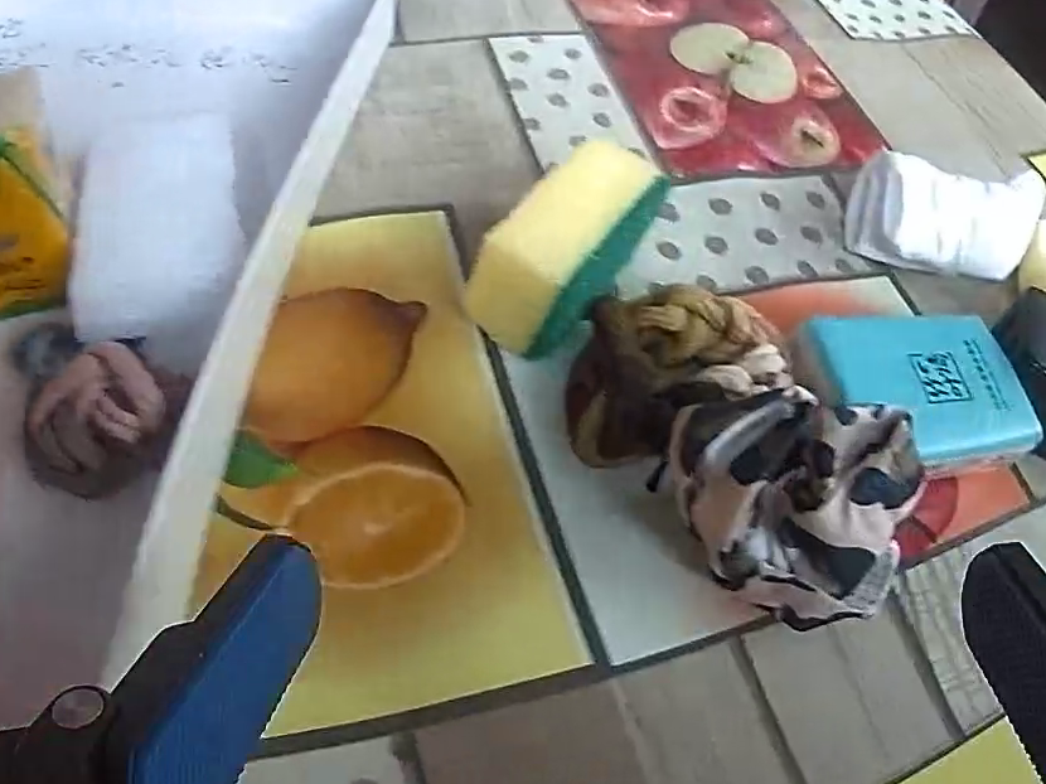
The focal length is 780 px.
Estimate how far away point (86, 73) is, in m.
0.254
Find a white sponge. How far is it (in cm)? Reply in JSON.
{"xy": [159, 238], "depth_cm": 18.0}
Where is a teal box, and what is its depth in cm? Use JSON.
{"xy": [923, 388], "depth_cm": 21.6}
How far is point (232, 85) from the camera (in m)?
0.269
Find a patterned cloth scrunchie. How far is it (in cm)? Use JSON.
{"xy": [797, 508], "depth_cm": 16.9}
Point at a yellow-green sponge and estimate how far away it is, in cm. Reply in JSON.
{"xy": [568, 245], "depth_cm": 20.2}
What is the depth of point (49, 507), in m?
0.156
